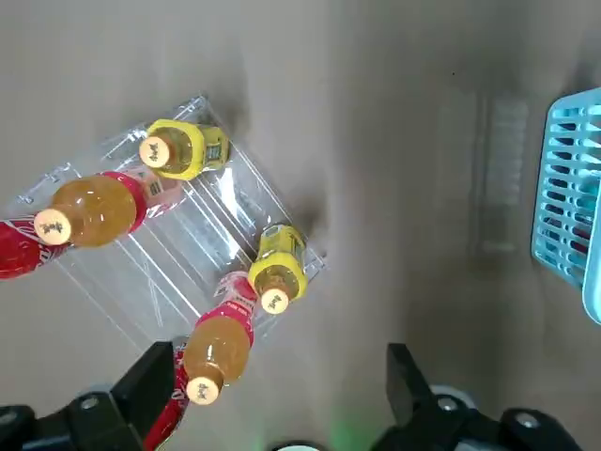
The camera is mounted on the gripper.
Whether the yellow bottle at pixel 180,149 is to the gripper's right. no
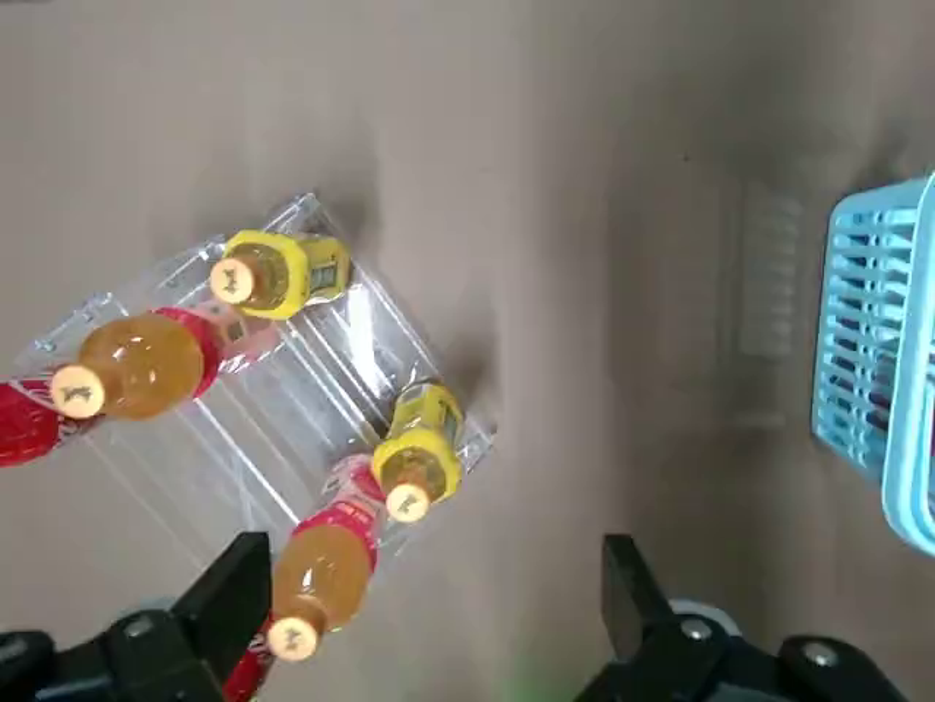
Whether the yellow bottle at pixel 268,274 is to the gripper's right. no
